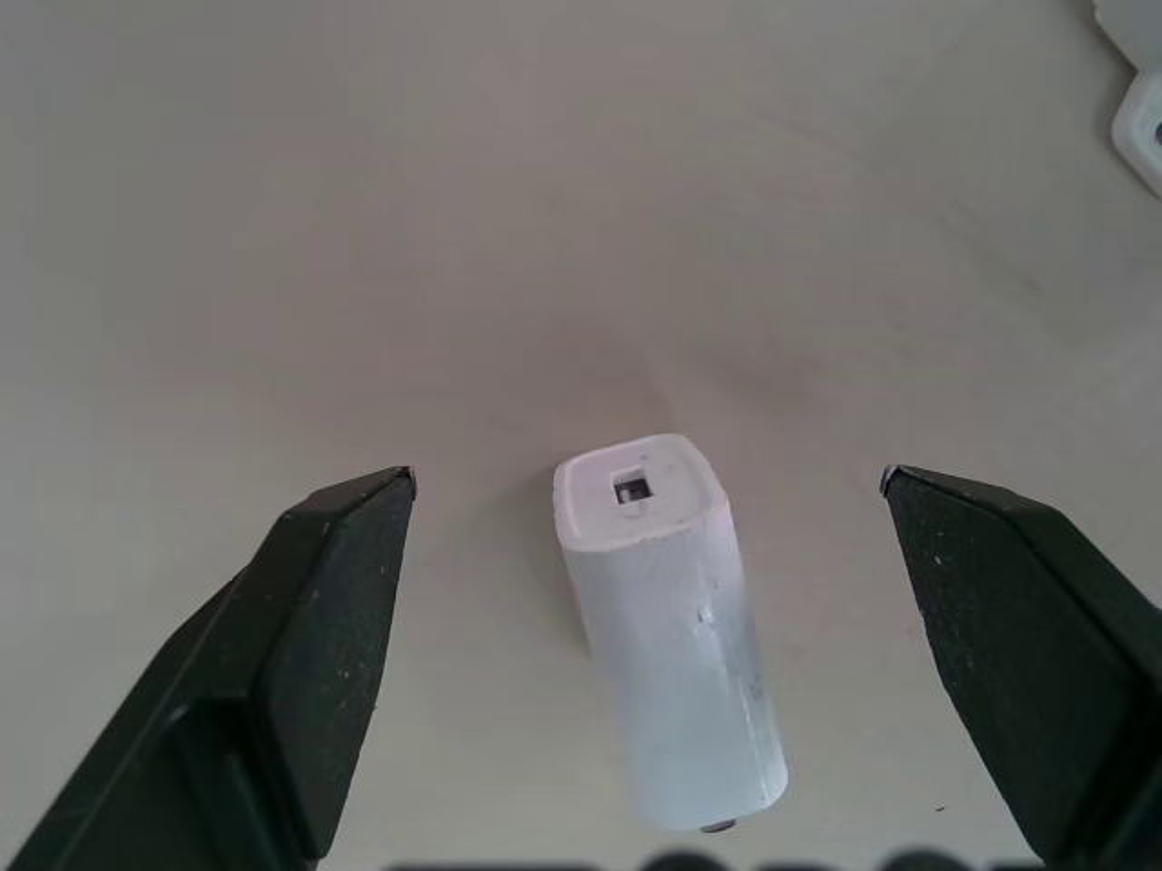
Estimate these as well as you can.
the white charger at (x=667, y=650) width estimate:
2.4 centimetres
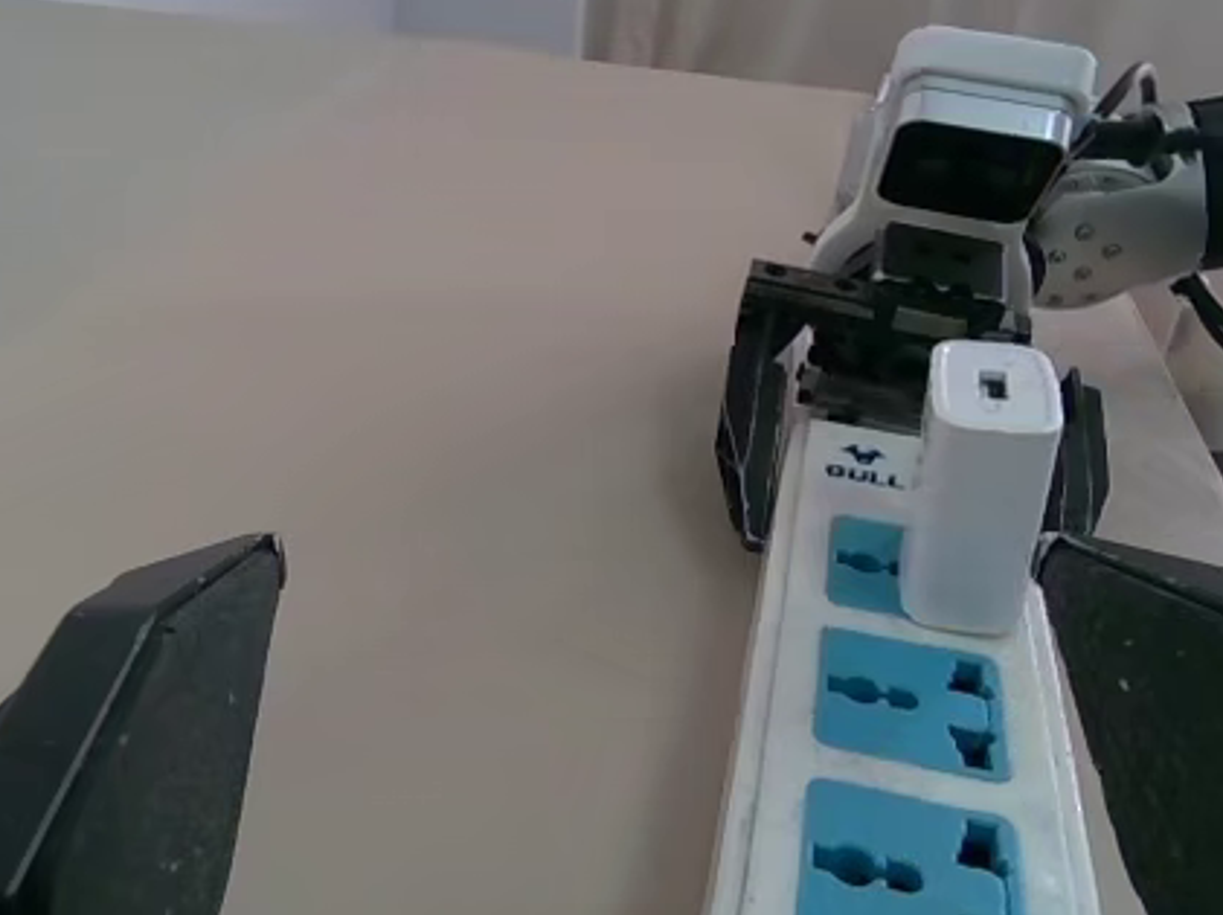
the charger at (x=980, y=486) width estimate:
2.3 centimetres
